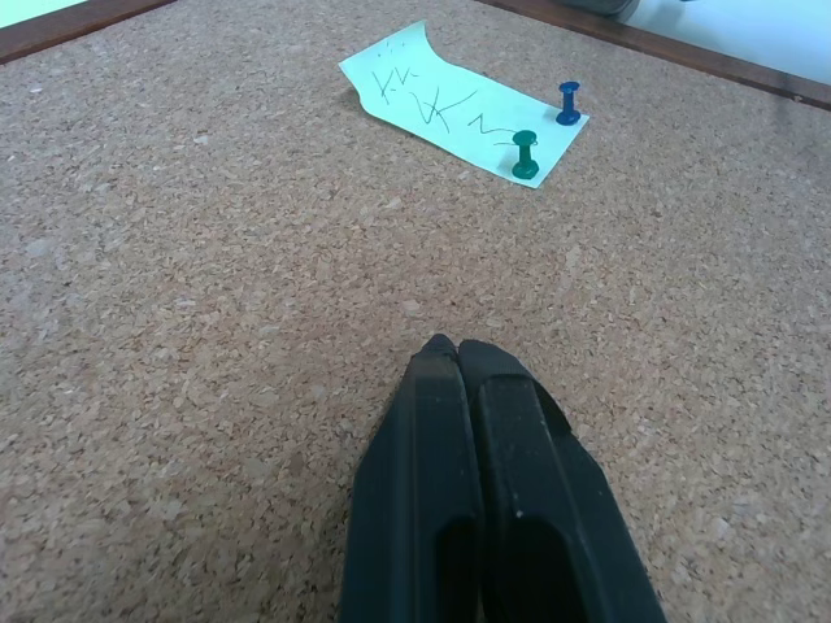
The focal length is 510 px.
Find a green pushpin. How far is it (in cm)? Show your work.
Pixel: (526, 168)
Endpoints: (525, 130), (525, 178)
Size in pixels = 178 - 130 = 48 px
Physical size ≈ 1.4 cm
Distance from the camera = focal length × physical size / size in pixels = 510 × 1.4 / 48 = 14.9 cm
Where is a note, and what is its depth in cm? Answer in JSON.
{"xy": [443, 103], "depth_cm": 17.2}
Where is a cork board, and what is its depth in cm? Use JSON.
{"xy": [235, 253], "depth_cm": 12.1}
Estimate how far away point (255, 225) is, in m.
0.13
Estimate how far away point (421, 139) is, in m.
0.16
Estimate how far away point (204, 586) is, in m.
0.08
